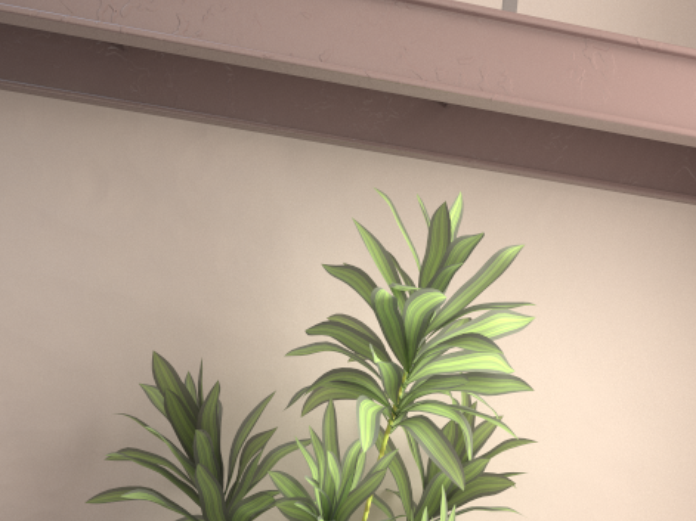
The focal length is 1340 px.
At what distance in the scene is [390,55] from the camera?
3.27m

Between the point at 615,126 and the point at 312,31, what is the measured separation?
0.74 m

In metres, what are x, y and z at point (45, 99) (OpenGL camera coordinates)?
(-0.78, 0.40, -3.86)

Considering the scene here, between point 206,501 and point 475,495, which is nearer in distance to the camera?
point 206,501

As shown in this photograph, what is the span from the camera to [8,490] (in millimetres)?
3720

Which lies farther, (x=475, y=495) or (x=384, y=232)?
(x=384, y=232)

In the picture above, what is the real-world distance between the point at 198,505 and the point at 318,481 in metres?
0.45

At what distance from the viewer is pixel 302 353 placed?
11.1ft

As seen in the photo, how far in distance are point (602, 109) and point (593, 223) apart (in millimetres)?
756

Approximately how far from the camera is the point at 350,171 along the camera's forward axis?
395cm

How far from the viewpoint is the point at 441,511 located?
3.32 meters

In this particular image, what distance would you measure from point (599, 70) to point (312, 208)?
0.96 m

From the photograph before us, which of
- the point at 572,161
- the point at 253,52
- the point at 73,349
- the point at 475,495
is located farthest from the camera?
the point at 572,161

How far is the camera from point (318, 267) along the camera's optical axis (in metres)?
3.91

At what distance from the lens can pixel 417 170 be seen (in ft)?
13.1

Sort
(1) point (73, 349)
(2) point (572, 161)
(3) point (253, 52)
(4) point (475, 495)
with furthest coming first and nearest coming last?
(2) point (572, 161) > (1) point (73, 349) > (4) point (475, 495) > (3) point (253, 52)

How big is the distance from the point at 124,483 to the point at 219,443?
0.43m

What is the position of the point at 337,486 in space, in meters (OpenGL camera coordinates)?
(-0.03, -0.51, -3.11)

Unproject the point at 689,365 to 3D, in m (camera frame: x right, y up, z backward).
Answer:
(1.03, -0.30, -4.03)

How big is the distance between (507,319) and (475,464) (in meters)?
0.38

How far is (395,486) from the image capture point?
12.7 ft

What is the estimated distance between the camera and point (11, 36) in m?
3.85

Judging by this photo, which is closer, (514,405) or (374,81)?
(374,81)
